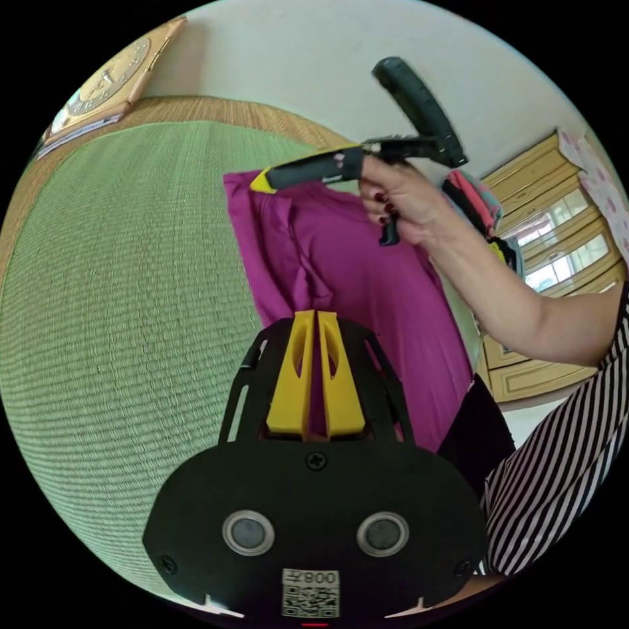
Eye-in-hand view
<question>Give me the depth of the magenta t-shirt at (366, 281). (Unit: cm) Leave out the unit.</question>
<answer>24.8</answer>
<question>Can you tell how far pixel (449, 297) is from the camera (cm)? Leave out the unit.</question>
<answer>46.0</answer>
<question>whats closer to the camera pixel (465, 310) or pixel (252, 242)</question>
<answer>pixel (252, 242)</answer>
<question>What distance is pixel (323, 260) from the camera at (cm)? Leave out the unit.</question>
<answer>21.6</answer>
<question>Need to know the nearer one: pixel (383, 407) or pixel (306, 300).</question>
<answer>pixel (383, 407)</answer>
<question>Estimate depth: pixel (428, 382). (Unit: cm) Leave out the unit.</question>
<answer>25.5</answer>
<question>how far apart pixel (252, 242) and the magenta t-shirt at (366, 281)
(Unit: cm) Leave out the unit.</question>
<answer>15.5</answer>
